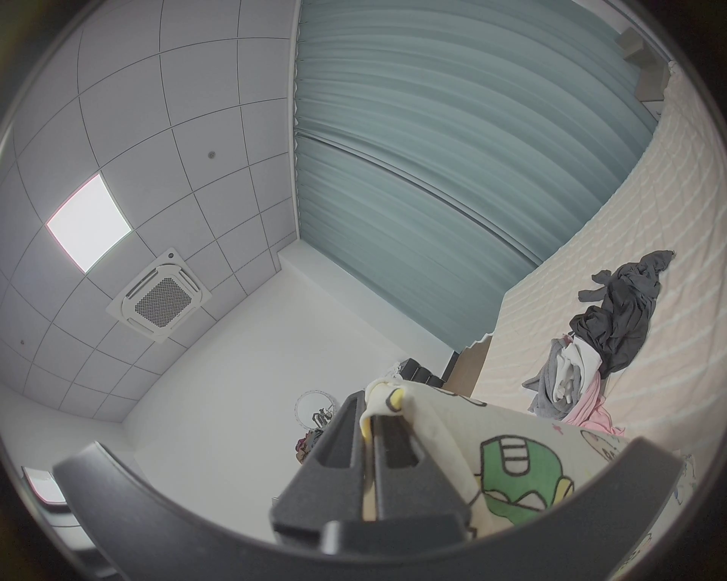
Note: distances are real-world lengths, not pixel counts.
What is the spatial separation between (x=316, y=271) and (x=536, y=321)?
2.54 meters

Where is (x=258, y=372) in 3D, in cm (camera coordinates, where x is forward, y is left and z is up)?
(223.0, 135.4, -104.6)

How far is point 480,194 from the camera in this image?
113.6cm

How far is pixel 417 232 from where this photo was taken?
1675mm

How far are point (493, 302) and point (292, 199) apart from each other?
266.1 centimetres

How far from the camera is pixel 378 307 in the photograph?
2.59m

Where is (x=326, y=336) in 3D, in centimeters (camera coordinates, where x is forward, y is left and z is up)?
(261.1, 49.1, -62.1)

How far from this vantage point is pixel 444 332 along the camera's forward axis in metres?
2.34

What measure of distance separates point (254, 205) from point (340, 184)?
3.416 feet

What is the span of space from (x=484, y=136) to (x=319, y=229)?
2143mm

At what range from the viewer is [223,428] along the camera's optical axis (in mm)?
1781

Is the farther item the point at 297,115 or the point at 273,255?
the point at 273,255

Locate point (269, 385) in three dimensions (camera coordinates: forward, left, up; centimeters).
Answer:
(217.5, 117.3, -118.7)

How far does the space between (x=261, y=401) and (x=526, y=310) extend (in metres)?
2.76

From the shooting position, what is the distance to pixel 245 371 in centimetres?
220.3

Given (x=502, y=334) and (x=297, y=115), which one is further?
(x=297, y=115)

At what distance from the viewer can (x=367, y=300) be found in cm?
262.6

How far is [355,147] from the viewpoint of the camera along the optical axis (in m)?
1.46

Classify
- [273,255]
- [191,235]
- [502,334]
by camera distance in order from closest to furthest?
[502,334] < [191,235] < [273,255]

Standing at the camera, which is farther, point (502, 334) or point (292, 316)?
point (292, 316)

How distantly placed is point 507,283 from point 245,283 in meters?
3.15

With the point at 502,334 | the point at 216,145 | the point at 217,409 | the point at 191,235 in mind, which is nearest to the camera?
the point at 502,334

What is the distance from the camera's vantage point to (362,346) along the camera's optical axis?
260.3 cm
